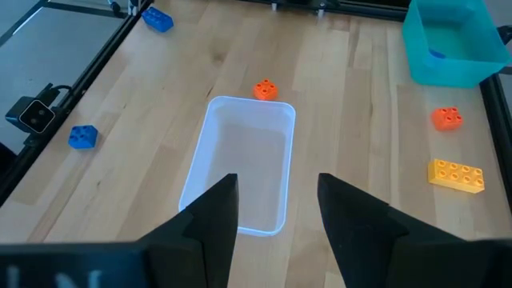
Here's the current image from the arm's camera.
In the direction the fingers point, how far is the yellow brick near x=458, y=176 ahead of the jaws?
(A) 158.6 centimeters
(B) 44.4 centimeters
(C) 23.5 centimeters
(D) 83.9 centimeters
C
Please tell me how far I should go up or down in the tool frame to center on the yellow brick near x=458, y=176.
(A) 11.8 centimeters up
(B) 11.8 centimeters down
B
